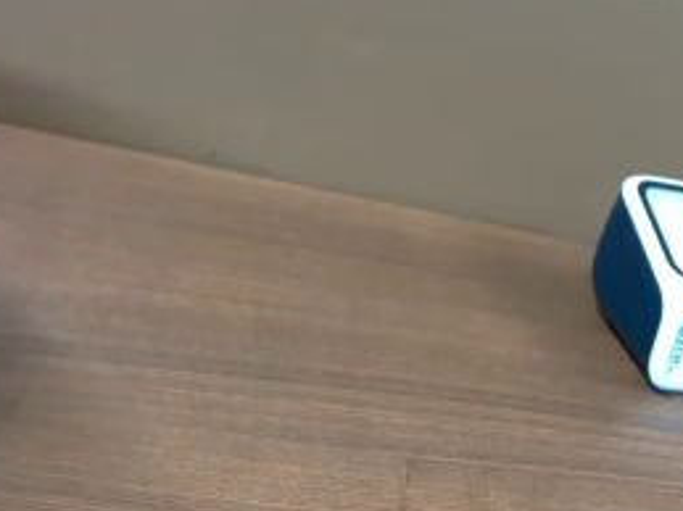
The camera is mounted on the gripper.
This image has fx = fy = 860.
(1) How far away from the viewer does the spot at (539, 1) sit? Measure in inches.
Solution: 22.1 in
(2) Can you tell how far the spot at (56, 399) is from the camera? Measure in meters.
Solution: 0.375 m
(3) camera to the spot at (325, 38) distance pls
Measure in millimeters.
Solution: 581 mm
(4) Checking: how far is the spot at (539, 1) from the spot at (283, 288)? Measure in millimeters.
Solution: 256 mm
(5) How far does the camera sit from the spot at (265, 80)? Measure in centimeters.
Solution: 59.8 cm
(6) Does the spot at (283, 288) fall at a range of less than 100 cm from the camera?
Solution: yep
